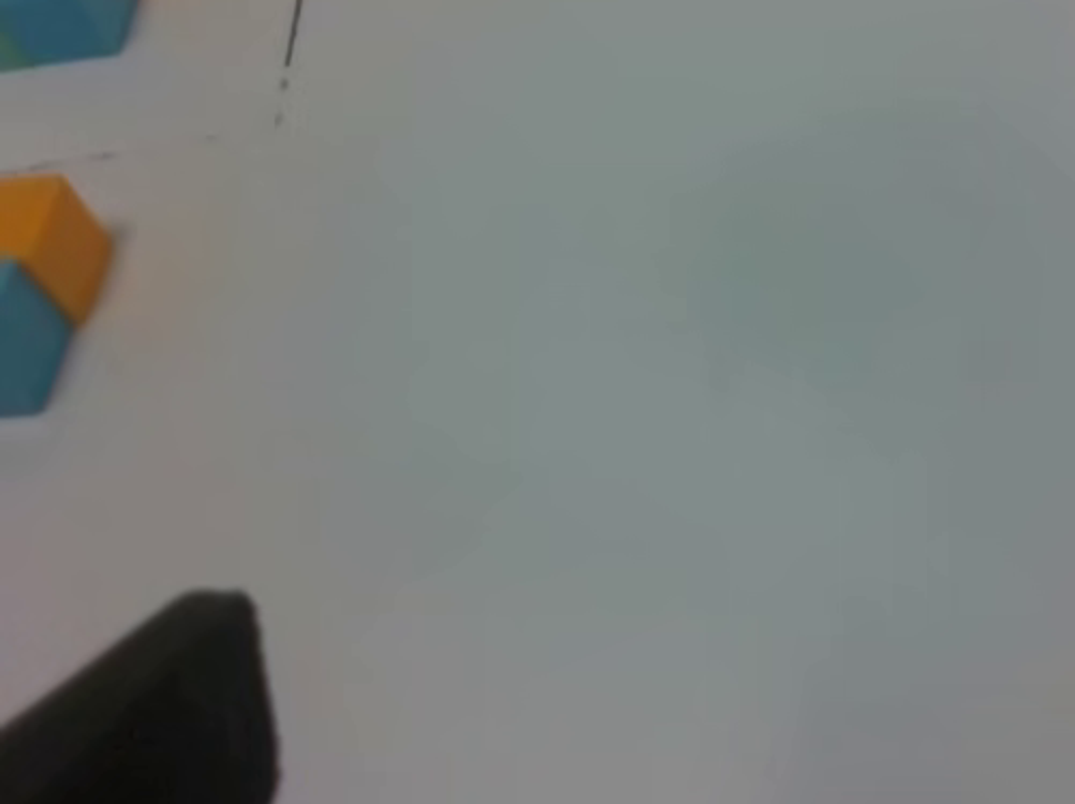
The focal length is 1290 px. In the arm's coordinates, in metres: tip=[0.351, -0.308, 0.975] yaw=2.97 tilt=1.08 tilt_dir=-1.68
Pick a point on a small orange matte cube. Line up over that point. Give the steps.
Small orange matte cube: at (50, 232)
Where the gripper would land: below the image
Error right in the image ≈ -0.232 m
Error up in the image ≈ 0.240 m
Image right, in the arm's axes = (cos(yaw), sin(yaw)) = (cos(2.97), sin(2.97)) = (-0.985, 0.171)
Image up, in the arm's axes = (-sin(yaw), cos(yaw)) = (-0.171, -0.985)
Move = error right · image right + error up · image up = -0.232 · (-0.985, 0.171) + 0.240 · (-0.171, -0.985) = (0.187, -0.276) m
Goal = tip + move = (0.351, -0.308) + (0.187, -0.276) = (0.538, -0.584) m
Distance to move = √(0.187² + (-0.276)²) = 0.333 m
Lined up before moving (within 0.02 m)? 0.333 ≥ 0.02, so no
